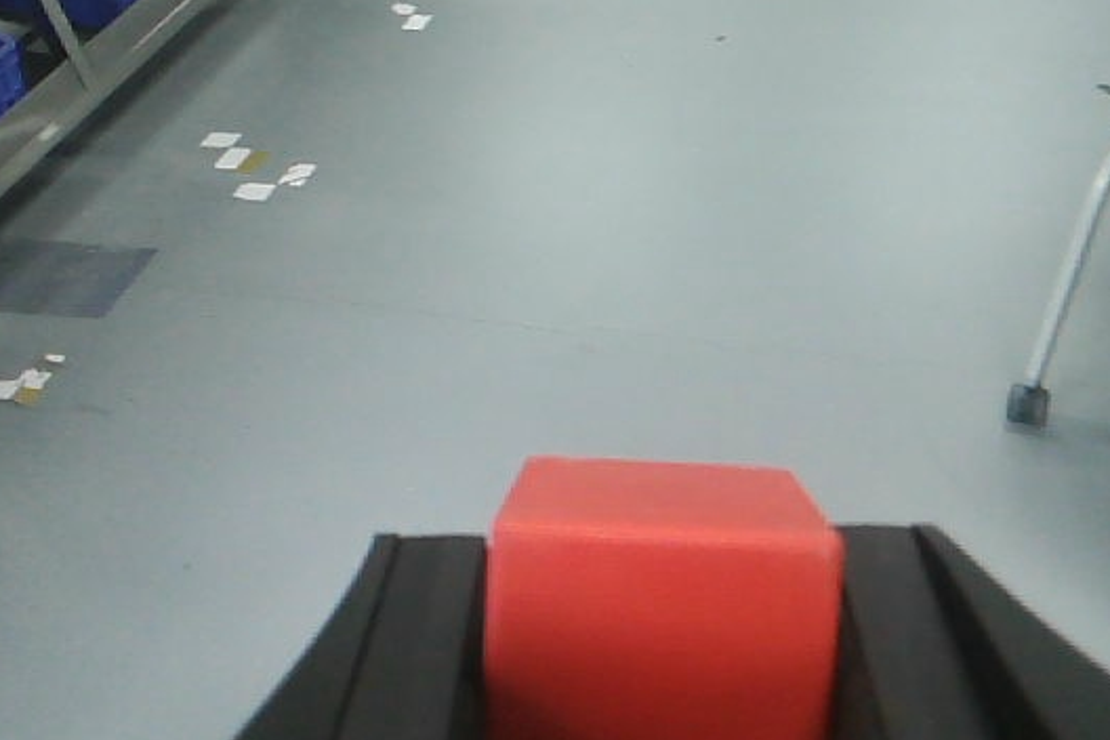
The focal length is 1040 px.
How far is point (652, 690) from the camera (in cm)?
9.6
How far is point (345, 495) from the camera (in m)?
1.319
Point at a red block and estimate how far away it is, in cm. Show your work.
Pixel: (665, 595)
Edges: (486, 658), (833, 658)
Apparent size = 833 - 486 = 347 px
Real size: about 3.2 cm
Distance = focal length * real size / apparent size = 1040 * 3.2 / 347 = 9.6 cm
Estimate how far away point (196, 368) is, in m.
1.526
